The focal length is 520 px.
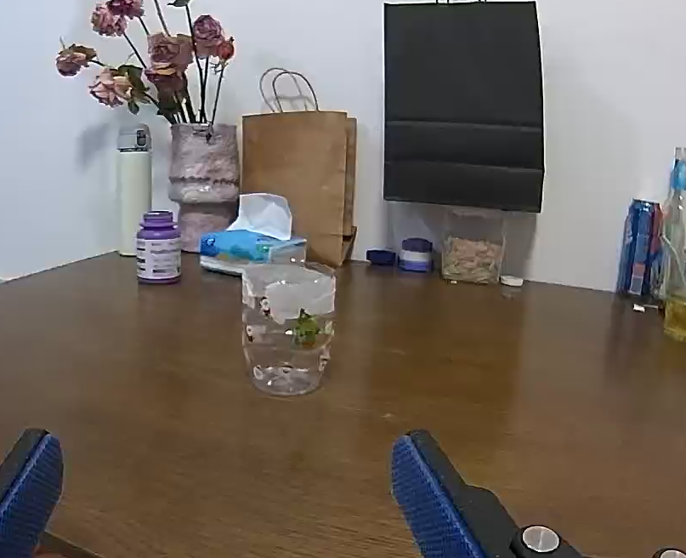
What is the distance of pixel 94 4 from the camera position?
39.02 inches

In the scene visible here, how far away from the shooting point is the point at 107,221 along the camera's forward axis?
3.621ft

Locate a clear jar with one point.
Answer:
(473, 247)

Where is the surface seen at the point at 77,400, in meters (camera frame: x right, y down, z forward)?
(-0.195, 0.092, 0.346)

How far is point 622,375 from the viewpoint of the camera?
1.563 feet

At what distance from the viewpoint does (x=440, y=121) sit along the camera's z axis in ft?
2.531

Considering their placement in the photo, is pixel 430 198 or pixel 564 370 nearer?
pixel 564 370

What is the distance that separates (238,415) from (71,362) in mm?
172

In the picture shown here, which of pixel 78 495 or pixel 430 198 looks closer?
pixel 78 495

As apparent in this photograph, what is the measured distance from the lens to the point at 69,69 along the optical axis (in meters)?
0.851

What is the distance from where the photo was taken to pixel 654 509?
0.263 metres

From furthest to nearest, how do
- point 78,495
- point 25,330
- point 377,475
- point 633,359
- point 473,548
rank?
1. point 633,359
2. point 25,330
3. point 377,475
4. point 78,495
5. point 473,548

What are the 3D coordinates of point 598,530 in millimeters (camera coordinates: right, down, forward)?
(153, 136, 247)

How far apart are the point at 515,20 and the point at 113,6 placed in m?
0.638

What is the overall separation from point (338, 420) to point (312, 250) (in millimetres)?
568

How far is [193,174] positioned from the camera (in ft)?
2.923

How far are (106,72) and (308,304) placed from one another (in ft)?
2.218

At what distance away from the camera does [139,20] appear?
3.153ft
